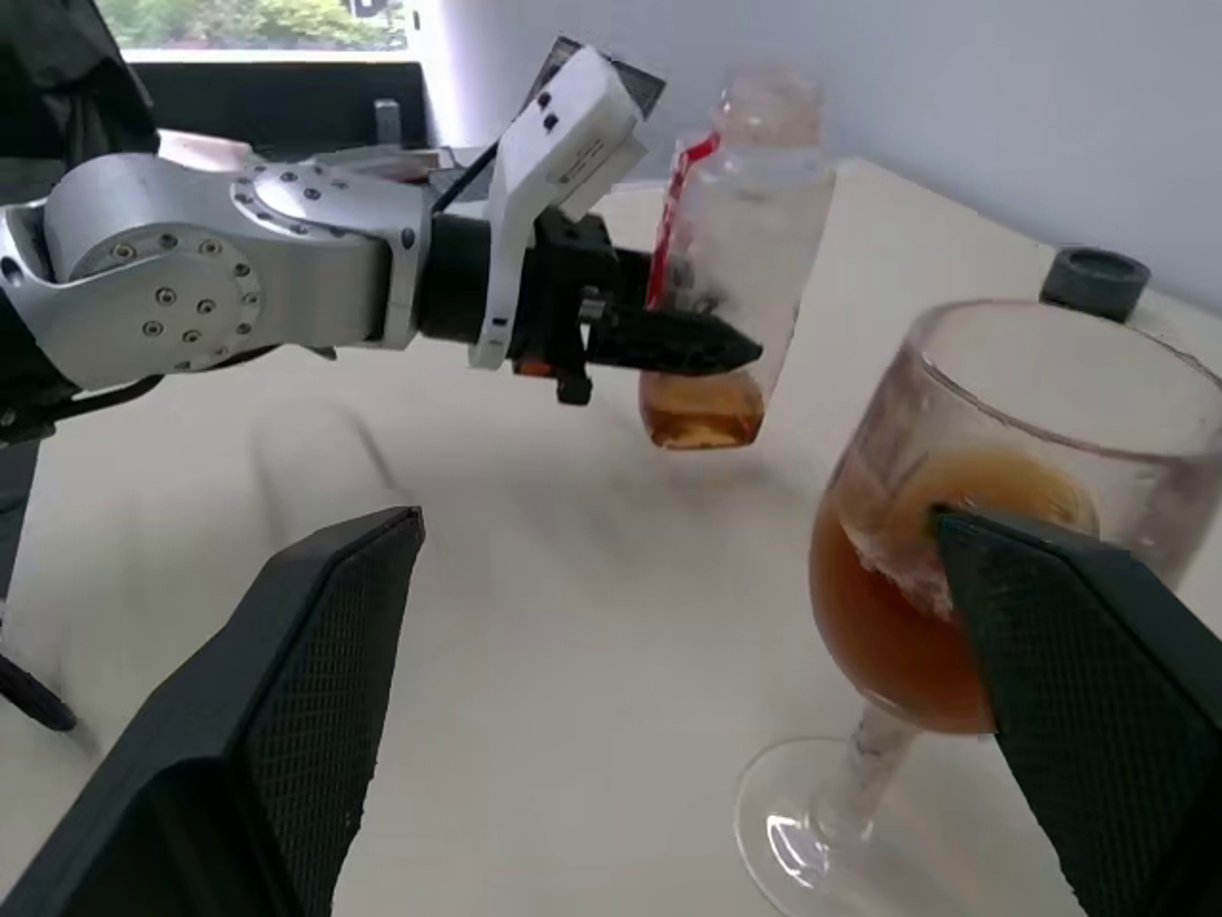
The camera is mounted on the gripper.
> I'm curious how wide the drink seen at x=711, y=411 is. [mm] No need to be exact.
59
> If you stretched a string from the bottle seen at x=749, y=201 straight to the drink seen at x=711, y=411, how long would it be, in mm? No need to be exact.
107
